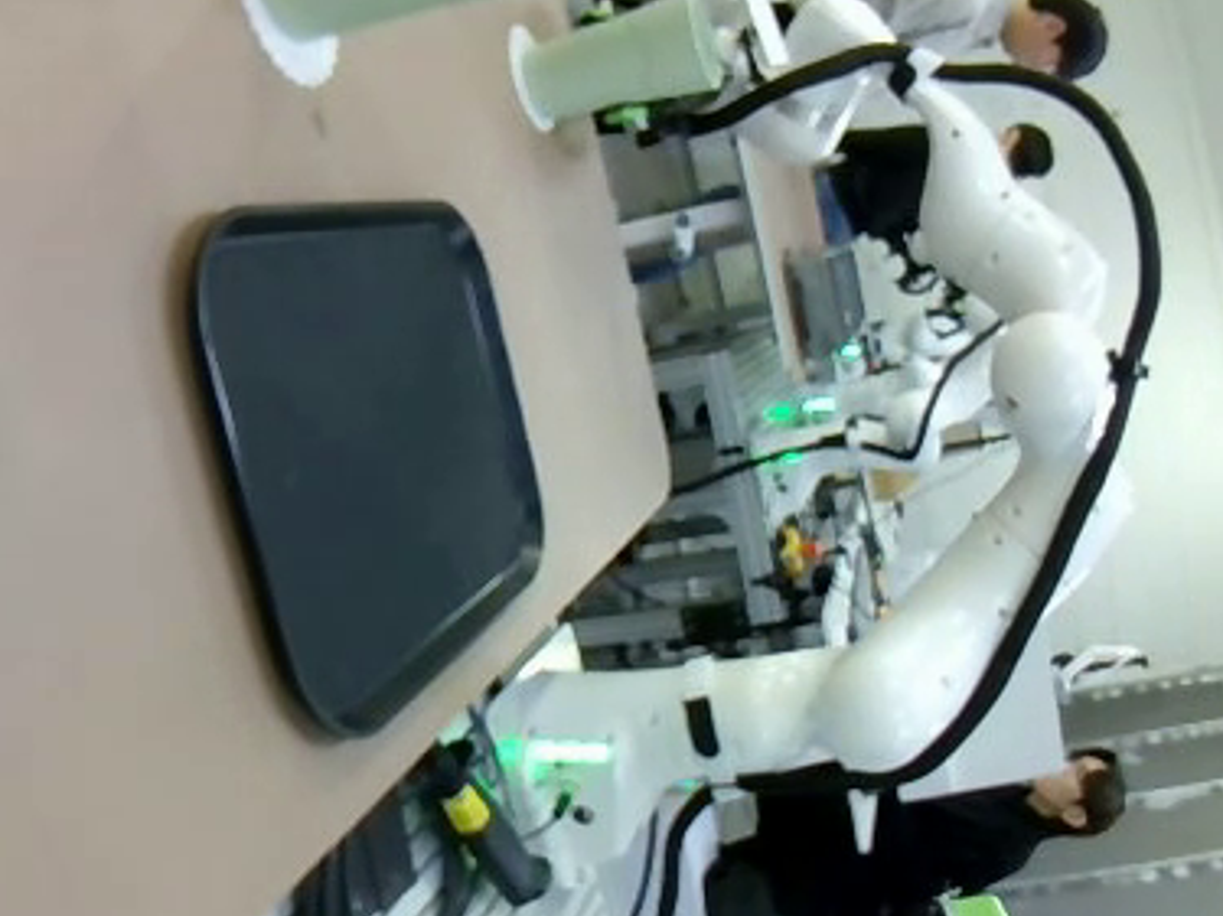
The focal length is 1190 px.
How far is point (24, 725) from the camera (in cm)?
38.3
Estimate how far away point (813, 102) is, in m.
1.086
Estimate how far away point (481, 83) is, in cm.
88.2
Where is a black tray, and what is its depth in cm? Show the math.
Position in the image: (353, 369)
Endpoints: (316, 208), (430, 680)
Size in the image = sqrt((430 - 316)^2 + (680 - 208)^2) = 486 px
True size: about 26.3 cm
Depth = focal length * true size / size in the image = 1190 * 26.3 / 486 = 64.4 cm
